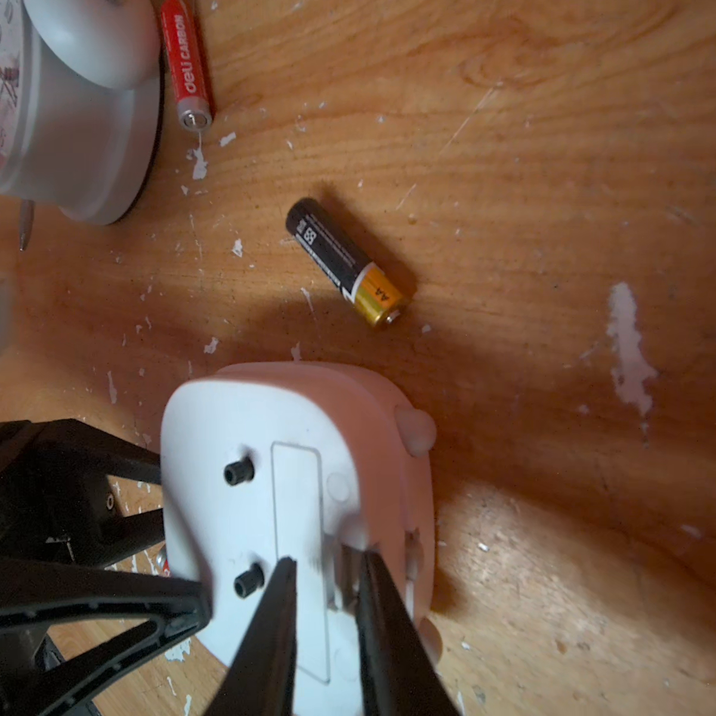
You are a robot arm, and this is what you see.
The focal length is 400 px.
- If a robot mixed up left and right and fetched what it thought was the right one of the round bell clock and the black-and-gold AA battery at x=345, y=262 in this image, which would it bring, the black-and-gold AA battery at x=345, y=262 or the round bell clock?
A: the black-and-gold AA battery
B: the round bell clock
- B
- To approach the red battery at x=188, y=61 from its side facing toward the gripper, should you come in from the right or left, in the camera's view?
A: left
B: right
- B
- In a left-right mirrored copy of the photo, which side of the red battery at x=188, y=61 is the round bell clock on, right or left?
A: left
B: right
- B
